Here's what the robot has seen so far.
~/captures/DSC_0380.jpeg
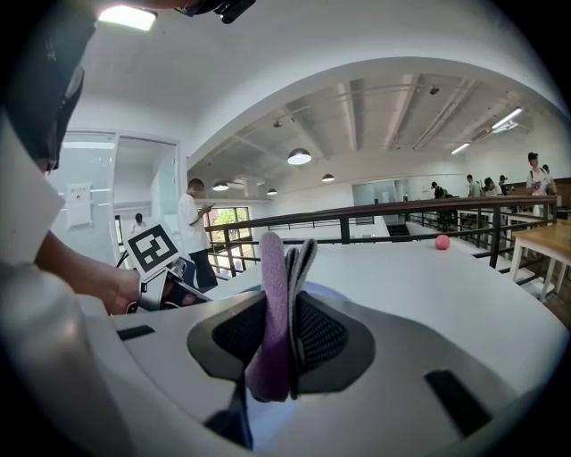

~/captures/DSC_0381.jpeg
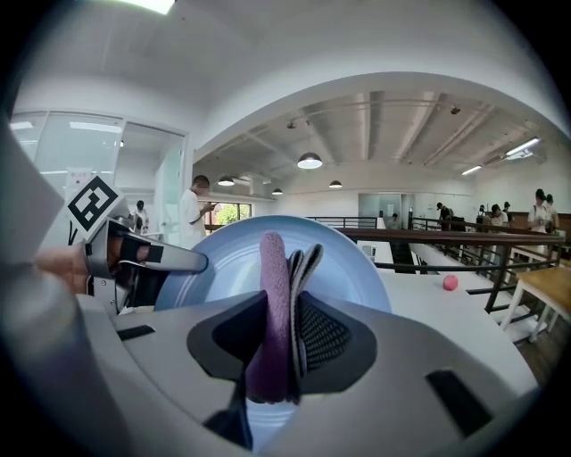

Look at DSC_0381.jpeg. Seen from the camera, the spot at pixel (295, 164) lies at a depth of two hundred twenty-five inches.
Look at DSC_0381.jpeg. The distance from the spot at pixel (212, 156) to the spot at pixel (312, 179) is one hundred seventy-nine inches.
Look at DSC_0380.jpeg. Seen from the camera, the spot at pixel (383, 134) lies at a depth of one hundred fifty inches.
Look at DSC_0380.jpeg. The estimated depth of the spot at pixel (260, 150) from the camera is one hundred seventy-four inches.
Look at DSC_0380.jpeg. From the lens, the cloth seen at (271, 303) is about four inches away.
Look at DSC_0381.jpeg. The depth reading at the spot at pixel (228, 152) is one hundred sixty-nine inches.
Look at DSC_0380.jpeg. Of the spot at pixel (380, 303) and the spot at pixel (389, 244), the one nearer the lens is the spot at pixel (380, 303).
